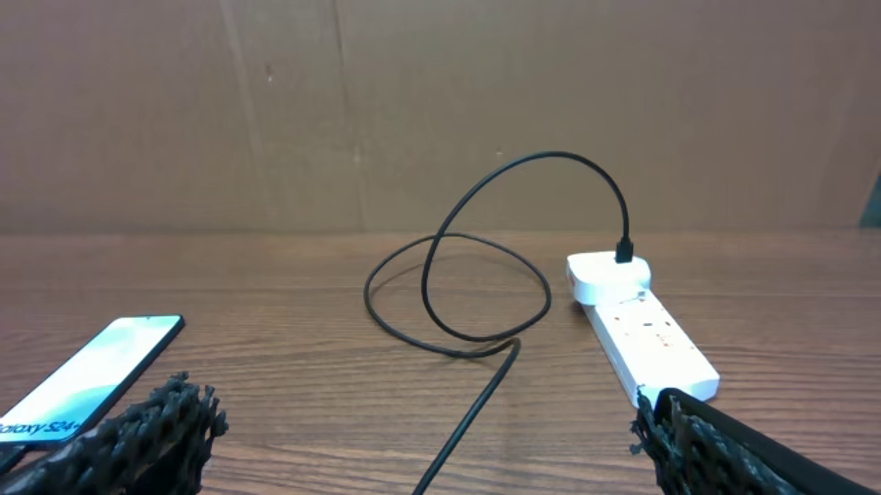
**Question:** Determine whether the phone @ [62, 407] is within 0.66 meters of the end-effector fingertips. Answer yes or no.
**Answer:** Yes

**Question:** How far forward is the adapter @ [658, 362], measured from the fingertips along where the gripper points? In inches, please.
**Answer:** Roughly 7.8 inches ahead of the tips.

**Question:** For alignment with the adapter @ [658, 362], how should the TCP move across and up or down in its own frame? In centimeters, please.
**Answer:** Move 16.6 centimeters to the right and 14.8 centimeters down.

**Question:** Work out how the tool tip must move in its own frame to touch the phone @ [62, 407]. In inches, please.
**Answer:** Measured from the fingertips in gripper coordinates, the phone @ [62, 407] lies 11.6 inches to the left, 7.4 inches down and 7.4 inches forward.

